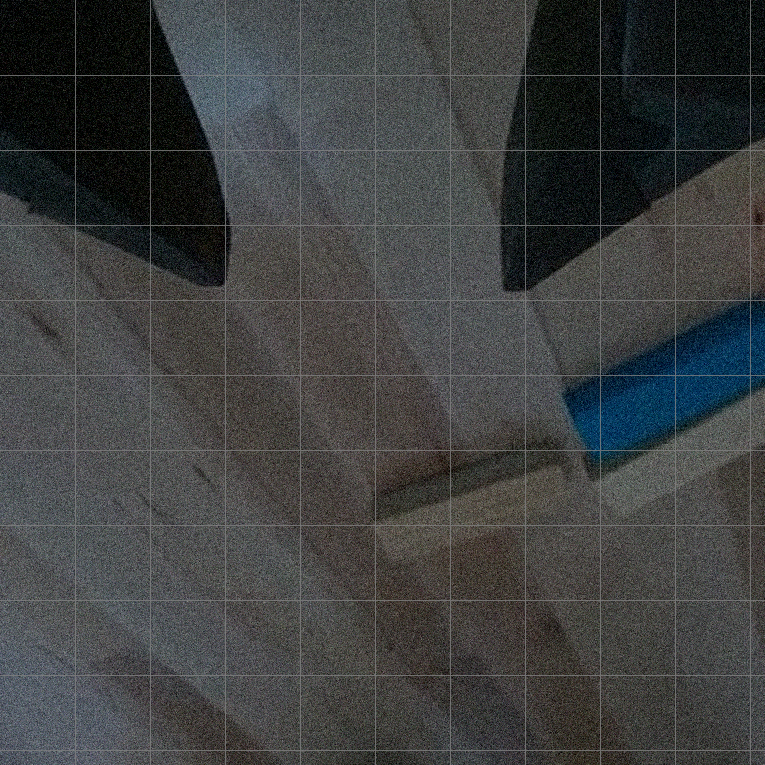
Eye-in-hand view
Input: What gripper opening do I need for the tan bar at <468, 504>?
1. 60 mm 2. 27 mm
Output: 2. 27 mm
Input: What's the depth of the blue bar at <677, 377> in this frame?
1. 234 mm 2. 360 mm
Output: 1. 234 mm
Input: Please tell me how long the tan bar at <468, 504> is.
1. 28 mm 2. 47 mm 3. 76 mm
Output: 3. 76 mm
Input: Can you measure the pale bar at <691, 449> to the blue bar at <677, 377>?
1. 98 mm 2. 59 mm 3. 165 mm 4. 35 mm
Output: 4. 35 mm
